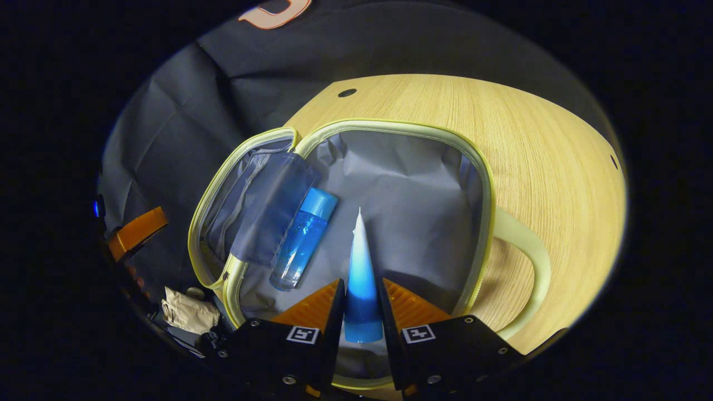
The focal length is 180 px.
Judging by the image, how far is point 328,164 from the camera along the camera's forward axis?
0.243 meters

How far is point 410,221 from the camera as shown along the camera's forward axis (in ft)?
0.612

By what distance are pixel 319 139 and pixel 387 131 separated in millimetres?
90

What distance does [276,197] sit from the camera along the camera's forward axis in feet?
0.610

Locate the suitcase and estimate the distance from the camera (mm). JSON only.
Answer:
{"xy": [480, 184], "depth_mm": 122}

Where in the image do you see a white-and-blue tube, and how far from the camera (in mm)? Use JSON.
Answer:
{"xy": [361, 273], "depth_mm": 137}

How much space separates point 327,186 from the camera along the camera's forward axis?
242 millimetres

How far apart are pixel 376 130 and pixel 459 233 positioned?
153 millimetres

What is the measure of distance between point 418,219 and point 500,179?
0.418ft

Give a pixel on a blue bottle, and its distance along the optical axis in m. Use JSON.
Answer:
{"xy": [303, 239], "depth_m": 0.194}

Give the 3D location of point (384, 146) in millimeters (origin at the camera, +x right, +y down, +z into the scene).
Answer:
(29, -79, 198)

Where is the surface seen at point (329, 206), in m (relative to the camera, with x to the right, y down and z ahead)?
(-0.037, 0.001, 0.215)

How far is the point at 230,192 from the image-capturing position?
12.18 inches

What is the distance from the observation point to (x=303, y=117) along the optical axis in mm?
408

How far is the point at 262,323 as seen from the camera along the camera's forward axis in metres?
0.062

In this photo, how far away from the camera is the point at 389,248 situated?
18.1cm

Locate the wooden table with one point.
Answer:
(546, 150)

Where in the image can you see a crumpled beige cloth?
(189, 313)

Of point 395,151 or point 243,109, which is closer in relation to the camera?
point 395,151

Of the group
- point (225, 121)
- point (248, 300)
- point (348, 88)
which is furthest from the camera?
point (225, 121)

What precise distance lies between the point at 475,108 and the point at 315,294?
38.8 cm

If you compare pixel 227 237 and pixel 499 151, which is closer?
pixel 499 151
